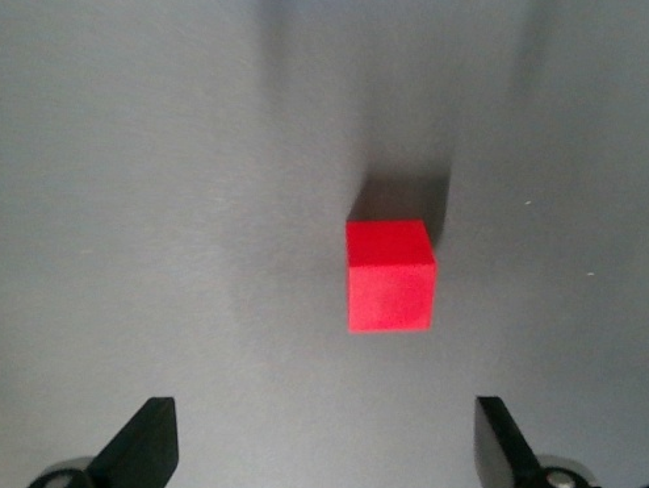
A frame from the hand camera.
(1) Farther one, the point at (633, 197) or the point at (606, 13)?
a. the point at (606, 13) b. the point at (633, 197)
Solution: b
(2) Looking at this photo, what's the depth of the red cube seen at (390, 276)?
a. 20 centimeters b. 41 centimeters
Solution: a
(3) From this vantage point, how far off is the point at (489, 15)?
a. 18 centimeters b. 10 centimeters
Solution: a
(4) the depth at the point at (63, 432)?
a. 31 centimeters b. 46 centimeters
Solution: a
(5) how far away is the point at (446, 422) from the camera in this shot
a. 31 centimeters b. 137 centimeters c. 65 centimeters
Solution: a
